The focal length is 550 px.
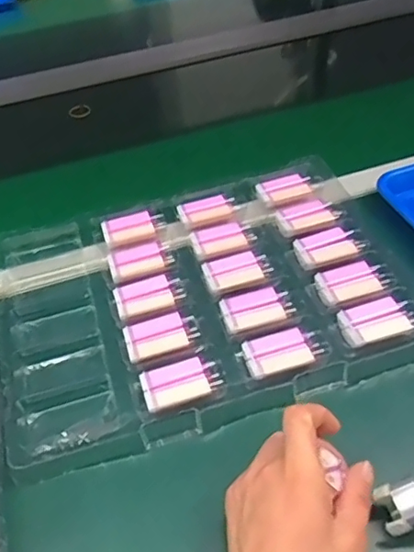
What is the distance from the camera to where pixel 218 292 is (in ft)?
1.85

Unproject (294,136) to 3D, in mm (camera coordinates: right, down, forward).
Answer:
(204, -326, 1268)

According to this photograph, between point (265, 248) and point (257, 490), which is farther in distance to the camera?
point (265, 248)

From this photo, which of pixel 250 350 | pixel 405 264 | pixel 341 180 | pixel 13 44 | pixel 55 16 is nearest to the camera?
pixel 250 350

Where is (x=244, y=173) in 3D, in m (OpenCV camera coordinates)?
(0.088, -0.239, 1.265)

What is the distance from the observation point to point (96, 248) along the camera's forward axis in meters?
0.62

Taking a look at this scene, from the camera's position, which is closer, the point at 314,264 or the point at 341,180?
the point at 314,264

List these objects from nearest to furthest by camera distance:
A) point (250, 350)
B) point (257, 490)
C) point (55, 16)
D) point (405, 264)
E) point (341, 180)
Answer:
point (257, 490), point (250, 350), point (405, 264), point (341, 180), point (55, 16)

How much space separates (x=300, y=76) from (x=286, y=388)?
159.7 centimetres

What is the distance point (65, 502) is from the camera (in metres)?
0.52

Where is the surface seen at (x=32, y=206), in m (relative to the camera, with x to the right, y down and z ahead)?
(-0.334, -0.134, 1.036)

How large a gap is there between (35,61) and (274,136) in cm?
89.5

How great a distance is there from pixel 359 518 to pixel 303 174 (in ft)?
1.40

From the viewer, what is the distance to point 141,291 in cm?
57.1

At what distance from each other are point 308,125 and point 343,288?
2.668 feet

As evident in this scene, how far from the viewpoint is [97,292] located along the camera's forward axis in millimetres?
569

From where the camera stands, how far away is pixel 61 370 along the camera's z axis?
1.766 feet

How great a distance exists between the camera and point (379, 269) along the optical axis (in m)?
0.57

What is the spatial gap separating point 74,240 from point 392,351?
36.6cm

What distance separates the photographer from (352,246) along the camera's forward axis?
0.59 meters

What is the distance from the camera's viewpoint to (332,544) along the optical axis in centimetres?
35.4

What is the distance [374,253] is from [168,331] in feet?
0.76

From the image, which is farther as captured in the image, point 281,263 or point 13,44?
point 13,44
